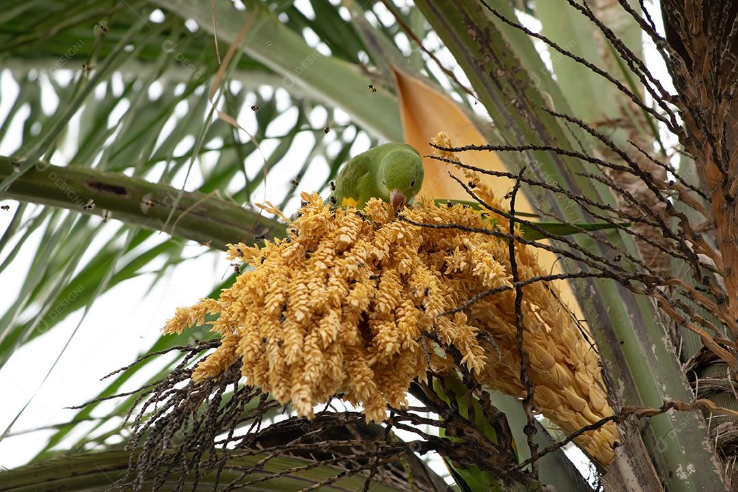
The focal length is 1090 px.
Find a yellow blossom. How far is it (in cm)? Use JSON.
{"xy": [390, 311], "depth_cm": 81.3}
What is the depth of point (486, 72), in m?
1.081
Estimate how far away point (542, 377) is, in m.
0.910
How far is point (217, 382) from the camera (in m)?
0.852
